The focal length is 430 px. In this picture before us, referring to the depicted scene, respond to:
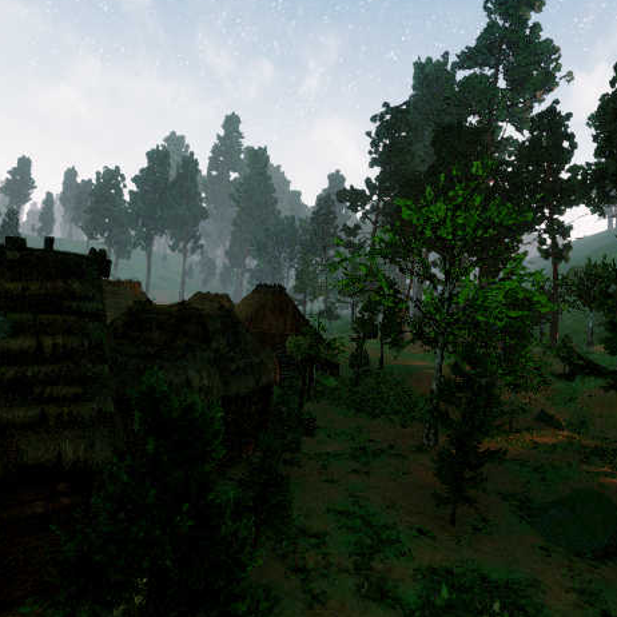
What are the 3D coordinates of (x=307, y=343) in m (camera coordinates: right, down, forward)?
(-0.02, 3.41, 41.61)

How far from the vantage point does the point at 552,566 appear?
13159 mm

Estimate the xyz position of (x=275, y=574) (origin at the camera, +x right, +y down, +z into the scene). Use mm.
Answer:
(-873, 7214, 11748)

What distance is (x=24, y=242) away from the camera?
40.1 ft

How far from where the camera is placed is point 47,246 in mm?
12526

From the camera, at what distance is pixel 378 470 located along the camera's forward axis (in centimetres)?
1984

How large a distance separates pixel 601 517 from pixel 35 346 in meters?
18.4

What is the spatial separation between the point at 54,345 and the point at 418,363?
43.4 meters

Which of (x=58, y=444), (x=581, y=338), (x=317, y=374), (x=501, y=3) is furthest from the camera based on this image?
(x=501, y=3)

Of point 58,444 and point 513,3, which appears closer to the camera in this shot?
point 58,444

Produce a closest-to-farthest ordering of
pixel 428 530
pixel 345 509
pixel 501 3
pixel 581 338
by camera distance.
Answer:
pixel 428 530, pixel 345 509, pixel 581 338, pixel 501 3

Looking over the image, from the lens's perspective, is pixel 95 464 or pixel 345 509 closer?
pixel 95 464

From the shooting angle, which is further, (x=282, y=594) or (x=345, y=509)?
(x=345, y=509)

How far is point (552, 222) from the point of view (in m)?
51.2

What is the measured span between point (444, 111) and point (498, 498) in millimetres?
70436

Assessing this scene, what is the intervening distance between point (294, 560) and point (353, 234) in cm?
6070

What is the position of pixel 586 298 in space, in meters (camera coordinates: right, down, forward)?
(29.93, -1.10, 45.28)

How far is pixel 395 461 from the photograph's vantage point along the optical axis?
2090 centimetres

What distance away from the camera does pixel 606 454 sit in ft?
76.6

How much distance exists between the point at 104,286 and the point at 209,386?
4133cm

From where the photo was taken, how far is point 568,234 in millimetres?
47924

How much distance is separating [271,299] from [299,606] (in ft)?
101

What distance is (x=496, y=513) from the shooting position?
53.7 feet
